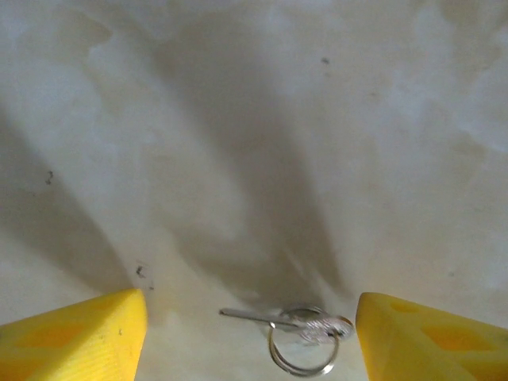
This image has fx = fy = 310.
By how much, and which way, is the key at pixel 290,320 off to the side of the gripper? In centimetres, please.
right by 1.2 centimetres
